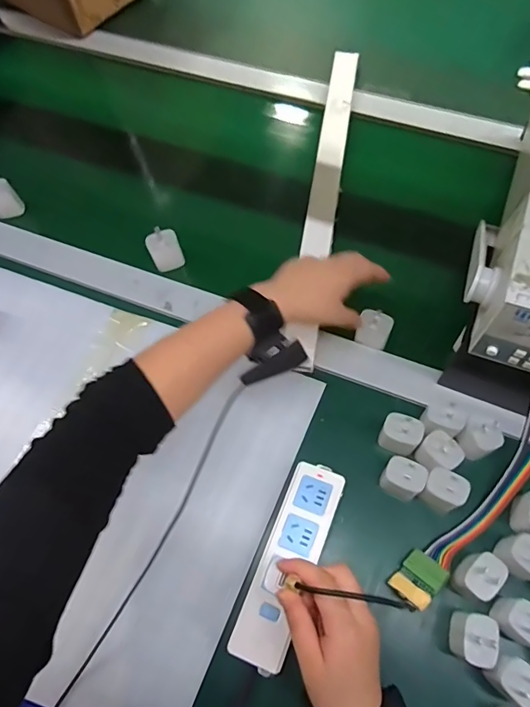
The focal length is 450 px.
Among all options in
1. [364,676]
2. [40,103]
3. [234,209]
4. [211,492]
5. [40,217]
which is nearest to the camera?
[364,676]

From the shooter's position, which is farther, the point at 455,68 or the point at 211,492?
the point at 455,68

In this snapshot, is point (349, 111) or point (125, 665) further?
point (349, 111)

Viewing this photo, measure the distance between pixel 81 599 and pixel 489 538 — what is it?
1.405 feet

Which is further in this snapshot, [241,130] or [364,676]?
[241,130]

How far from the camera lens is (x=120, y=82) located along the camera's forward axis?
968 millimetres

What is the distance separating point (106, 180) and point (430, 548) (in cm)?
104.9

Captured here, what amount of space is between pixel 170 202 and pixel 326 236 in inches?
28.48

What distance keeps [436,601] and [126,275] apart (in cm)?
54.4

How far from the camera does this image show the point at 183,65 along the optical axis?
86.1 centimetres

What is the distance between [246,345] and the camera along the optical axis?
42.0 cm

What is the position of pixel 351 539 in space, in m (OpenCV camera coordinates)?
(0.093, 0.198, 0.460)

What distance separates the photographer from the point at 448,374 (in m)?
0.525

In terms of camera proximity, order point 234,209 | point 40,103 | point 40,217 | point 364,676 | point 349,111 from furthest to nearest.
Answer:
point 234,209
point 40,217
point 40,103
point 349,111
point 364,676

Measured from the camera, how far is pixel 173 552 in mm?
465

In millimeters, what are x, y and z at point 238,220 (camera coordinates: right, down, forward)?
(-71, -375, 1314)

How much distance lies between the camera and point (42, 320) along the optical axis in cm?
61.6

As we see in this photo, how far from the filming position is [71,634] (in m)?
0.439

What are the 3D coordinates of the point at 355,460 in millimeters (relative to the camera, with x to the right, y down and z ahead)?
(102, 121, 491)

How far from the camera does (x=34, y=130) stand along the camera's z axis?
983mm

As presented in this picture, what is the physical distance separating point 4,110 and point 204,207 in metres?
0.481

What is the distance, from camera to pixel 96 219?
3.760 ft

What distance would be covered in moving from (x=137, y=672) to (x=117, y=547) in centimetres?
11.9
